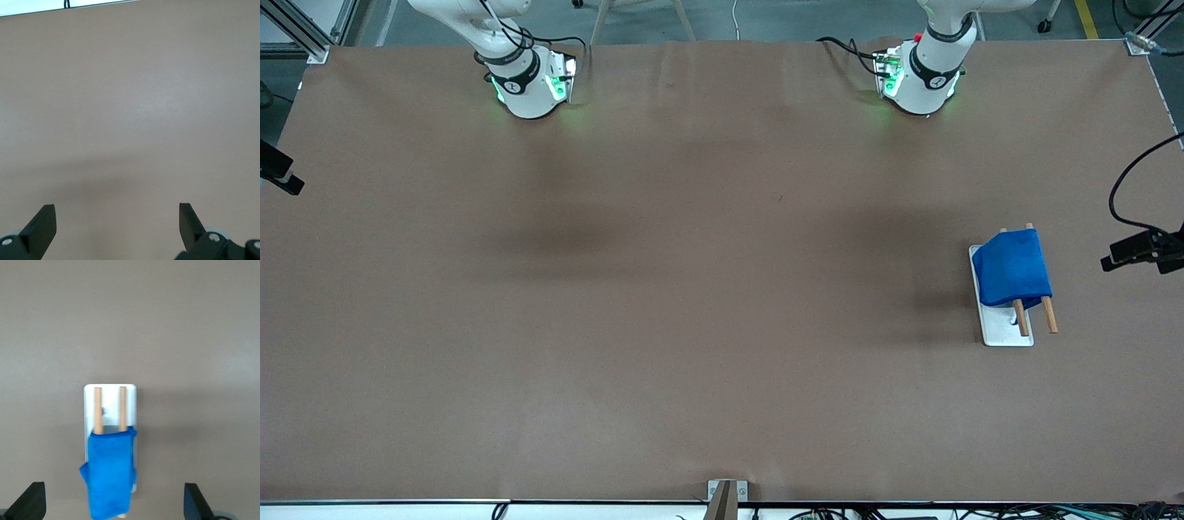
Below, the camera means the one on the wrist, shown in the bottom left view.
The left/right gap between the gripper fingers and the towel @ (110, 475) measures 2.2 centimetres to the left.
